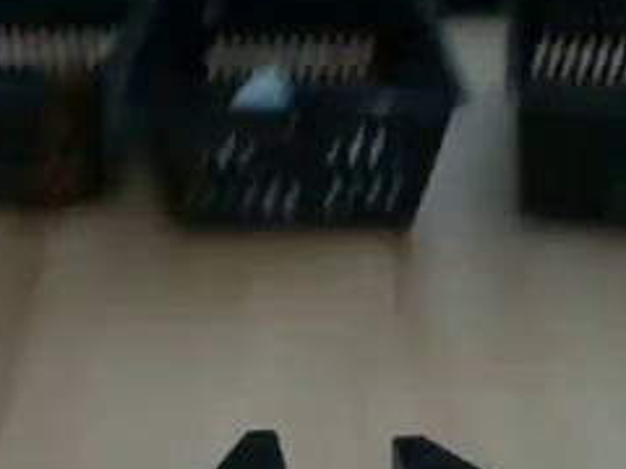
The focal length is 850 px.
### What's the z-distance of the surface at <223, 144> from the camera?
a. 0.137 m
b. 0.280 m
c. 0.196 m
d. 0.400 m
b.

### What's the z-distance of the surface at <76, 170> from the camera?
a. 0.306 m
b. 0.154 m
a.

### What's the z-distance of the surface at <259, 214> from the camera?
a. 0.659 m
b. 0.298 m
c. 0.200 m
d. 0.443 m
b.

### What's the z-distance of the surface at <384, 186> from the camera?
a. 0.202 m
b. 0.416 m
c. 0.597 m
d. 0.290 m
d.

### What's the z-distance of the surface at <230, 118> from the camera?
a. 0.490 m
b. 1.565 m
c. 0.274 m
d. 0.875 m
c.

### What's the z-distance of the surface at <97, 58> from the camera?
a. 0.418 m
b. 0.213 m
a.

